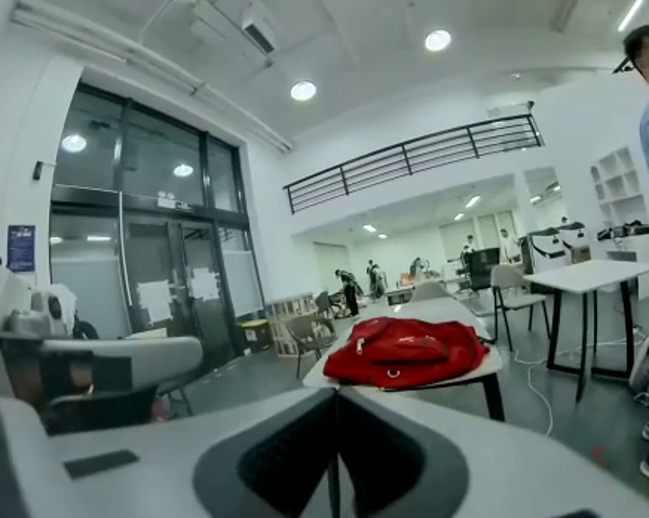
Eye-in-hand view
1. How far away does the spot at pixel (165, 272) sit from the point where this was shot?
9.6 feet
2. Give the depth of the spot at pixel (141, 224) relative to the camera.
8.9 feet
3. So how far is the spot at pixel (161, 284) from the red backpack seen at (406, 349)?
11.1 feet
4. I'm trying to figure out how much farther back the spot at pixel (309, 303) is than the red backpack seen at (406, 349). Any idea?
9.6 feet
